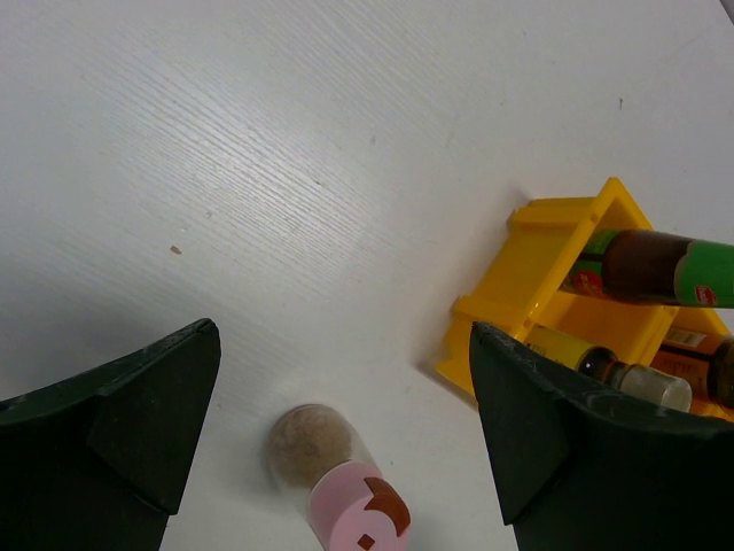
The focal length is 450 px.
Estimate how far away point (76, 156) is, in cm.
24.8
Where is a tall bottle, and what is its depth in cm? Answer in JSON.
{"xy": [638, 266], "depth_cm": 28.4}
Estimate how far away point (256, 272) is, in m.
0.296
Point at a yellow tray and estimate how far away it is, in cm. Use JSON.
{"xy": [518, 295], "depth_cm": 31.2}
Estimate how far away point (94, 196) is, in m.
0.254
